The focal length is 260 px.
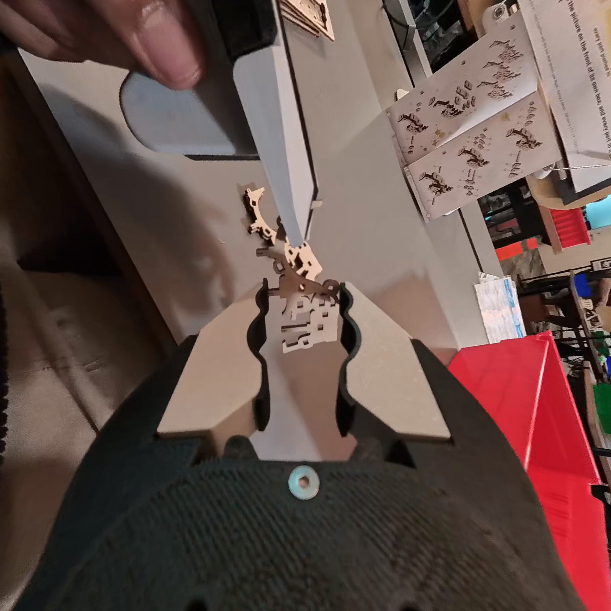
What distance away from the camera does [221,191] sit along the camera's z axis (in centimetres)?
18.1

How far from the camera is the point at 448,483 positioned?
2.11 inches

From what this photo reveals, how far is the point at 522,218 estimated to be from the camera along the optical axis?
1529 millimetres

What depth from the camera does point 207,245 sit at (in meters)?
0.166

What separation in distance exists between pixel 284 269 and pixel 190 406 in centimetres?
7.8

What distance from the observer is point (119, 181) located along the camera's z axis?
0.463 feet

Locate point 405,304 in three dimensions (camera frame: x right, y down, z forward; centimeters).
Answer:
(12.2, -0.2, 31.3)

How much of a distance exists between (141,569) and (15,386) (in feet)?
0.571

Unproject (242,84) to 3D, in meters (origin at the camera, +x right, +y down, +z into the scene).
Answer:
(-0.018, -0.063, 0.074)

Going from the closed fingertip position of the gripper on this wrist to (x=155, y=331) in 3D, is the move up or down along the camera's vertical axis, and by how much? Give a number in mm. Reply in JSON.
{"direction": "down", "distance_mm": 29}

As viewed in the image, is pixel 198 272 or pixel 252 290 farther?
pixel 198 272

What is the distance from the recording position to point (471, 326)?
1.442 ft

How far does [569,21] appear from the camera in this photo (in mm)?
293

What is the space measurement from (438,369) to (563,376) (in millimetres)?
373

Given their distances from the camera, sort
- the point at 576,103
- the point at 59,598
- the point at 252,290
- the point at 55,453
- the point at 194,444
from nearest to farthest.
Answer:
the point at 59,598
the point at 194,444
the point at 252,290
the point at 55,453
the point at 576,103

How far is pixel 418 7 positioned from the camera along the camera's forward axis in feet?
7.204

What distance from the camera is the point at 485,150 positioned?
34.3 cm

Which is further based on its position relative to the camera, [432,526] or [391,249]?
[391,249]

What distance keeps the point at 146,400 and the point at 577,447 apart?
1.629 ft

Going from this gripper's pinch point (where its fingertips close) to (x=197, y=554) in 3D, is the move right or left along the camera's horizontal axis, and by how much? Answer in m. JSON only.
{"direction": "left", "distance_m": 0.017}

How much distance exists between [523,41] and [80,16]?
0.442m

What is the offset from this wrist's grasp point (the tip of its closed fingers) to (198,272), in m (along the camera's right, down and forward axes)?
(-0.067, -0.006, 0.006)

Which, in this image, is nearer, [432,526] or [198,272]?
[432,526]

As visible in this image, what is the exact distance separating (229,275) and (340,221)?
142 millimetres

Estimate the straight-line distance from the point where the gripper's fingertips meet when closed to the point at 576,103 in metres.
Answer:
0.438

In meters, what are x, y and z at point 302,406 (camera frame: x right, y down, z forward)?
(-0.002, 0.075, 0.189)

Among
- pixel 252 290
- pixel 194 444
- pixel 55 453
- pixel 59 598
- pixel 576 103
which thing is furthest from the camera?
pixel 576 103
